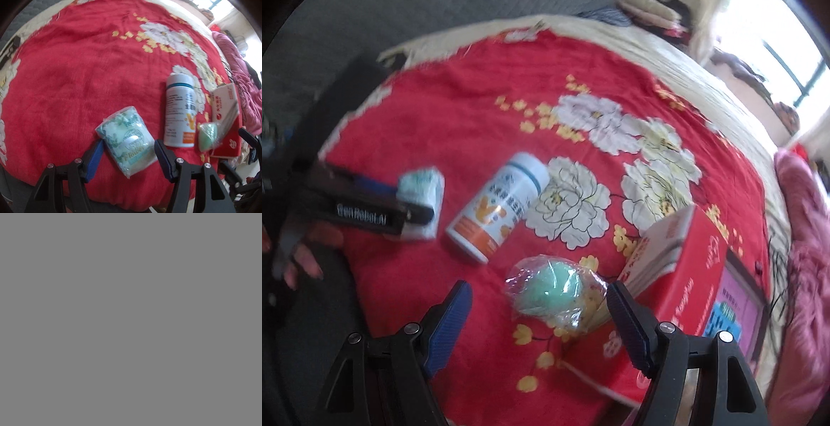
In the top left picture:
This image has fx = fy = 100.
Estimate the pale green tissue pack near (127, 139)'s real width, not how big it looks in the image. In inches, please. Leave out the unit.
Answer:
2
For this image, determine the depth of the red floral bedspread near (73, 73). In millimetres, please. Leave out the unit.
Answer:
120
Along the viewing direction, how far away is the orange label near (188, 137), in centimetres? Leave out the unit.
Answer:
12
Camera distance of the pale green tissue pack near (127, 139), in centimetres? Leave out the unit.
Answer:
11
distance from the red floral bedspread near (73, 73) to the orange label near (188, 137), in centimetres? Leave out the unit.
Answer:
18
